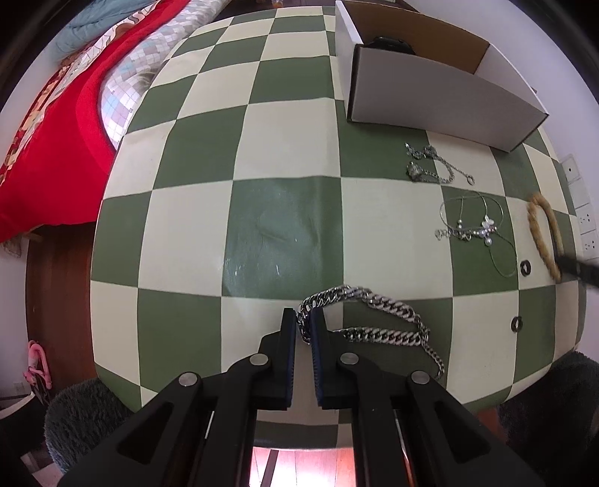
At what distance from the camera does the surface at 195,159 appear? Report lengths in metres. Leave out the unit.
0.160

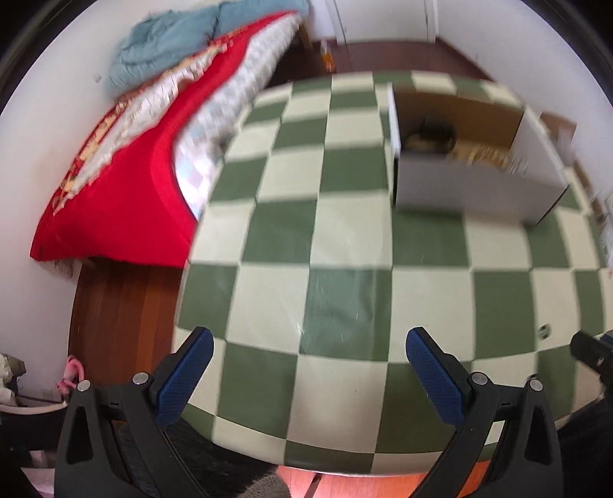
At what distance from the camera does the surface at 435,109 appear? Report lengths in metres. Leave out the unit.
0.200

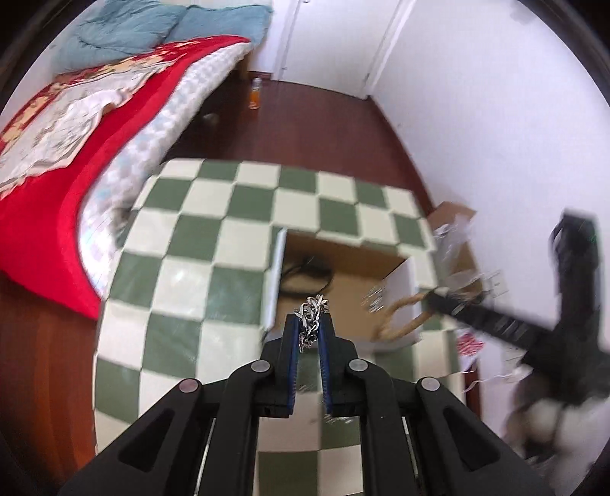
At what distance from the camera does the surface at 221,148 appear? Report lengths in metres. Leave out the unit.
1.075

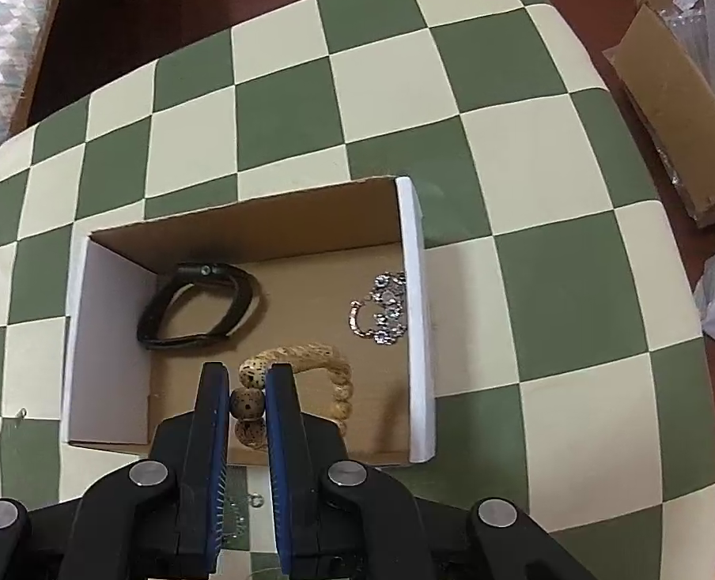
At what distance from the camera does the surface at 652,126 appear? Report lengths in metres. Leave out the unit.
0.610

